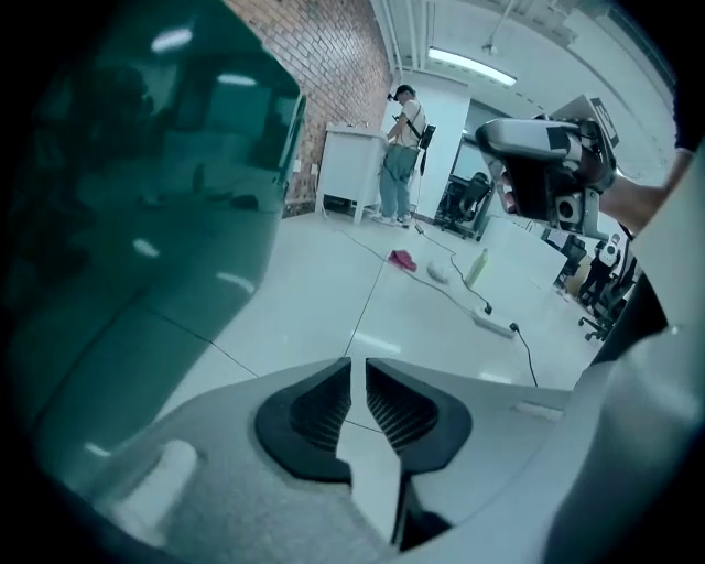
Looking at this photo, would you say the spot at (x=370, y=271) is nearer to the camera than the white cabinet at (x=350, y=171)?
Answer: yes
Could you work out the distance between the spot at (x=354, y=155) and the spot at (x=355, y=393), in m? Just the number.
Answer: 1.55
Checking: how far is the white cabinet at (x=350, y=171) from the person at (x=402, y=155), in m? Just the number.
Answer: 0.57
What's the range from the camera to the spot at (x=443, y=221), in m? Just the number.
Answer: 2.94
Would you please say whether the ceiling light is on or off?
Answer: It is on.
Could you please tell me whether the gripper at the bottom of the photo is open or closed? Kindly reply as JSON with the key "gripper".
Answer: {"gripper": "open"}
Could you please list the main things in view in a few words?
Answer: Gripper fingers, people, brick wall, white furniture, power strip, cables, red item, office chairs, ceiling light.
